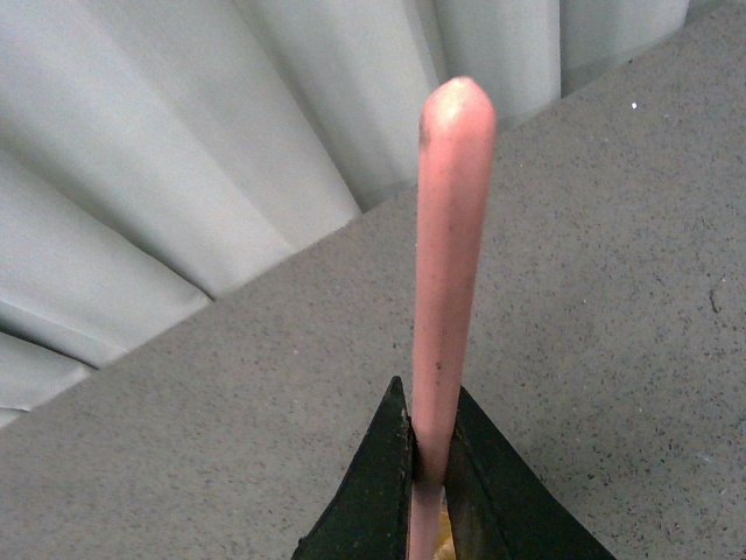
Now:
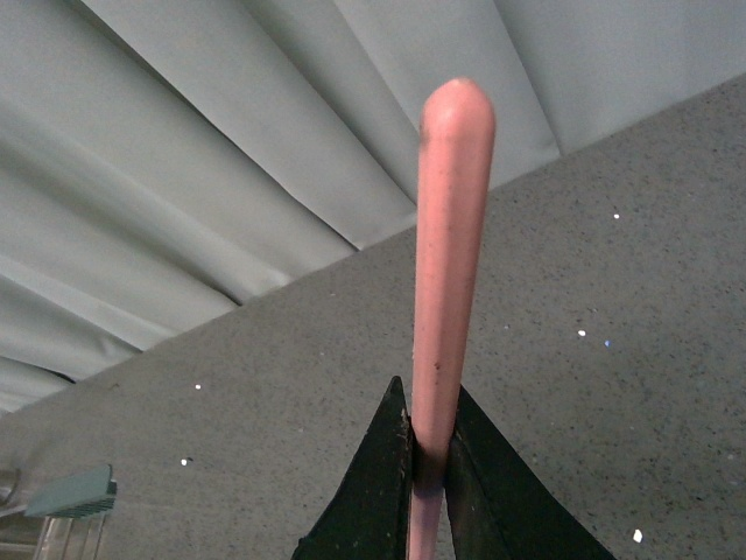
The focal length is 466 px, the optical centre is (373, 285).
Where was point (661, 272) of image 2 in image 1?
[267, 426]
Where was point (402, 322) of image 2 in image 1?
[57, 498]
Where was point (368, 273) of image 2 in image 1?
[29, 441]
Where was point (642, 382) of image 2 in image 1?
[247, 541]
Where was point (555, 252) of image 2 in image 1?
[193, 409]
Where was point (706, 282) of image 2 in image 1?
[296, 435]
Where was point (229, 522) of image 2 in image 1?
out of view
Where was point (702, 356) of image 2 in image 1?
[288, 509]
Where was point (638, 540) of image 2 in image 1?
out of view
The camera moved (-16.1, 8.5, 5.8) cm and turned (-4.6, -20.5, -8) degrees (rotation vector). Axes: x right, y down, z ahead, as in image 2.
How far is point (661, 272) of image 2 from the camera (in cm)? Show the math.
In image 1: (267, 426)
Lens distortion: small
Without the rotation = (267, 426) rotated by (4.6, 20.5, 8) degrees = (421, 379)
Parallax in x = 421 - 661 = -240 px
Pixels from centre = 421 - 373 = 48 px
Depth = (focal length * move right - pixels from centre * move ahead) / parallax = (466 * (-16.1) - 48 * 5.8) / (-240) = (-7502.6 - 278.4) / (-240) = -7781 / (-240) = 32.4 cm
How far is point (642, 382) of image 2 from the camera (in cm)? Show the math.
In image 1: (247, 541)
Lens distortion: small
Without the rotation = (247, 541) rotated by (4.6, 20.5, 8) degrees = (389, 478)
Parallax in x = 389 - 642 = -253 px
Pixels from centre = 389 - 373 = 16 px
Depth = (focal length * move right - pixels from centre * move ahead) / parallax = (466 * (-16.1) - 16 * 5.8) / (-253) = (-7502.6 - 92.8) / (-253) = -7595.4 / (-253) = 30.0 cm
